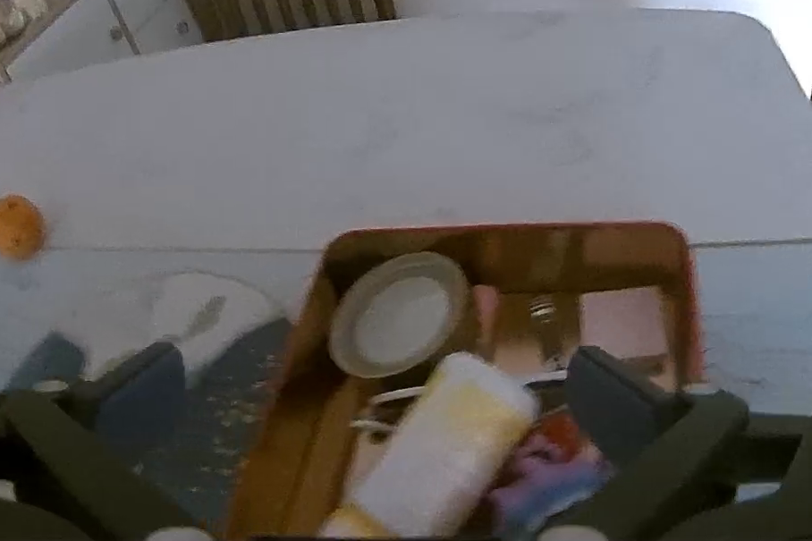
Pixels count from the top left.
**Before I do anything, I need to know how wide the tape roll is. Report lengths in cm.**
7.8 centimeters

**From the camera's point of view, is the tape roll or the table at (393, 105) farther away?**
the table

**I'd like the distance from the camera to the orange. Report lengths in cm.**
49.8 centimeters

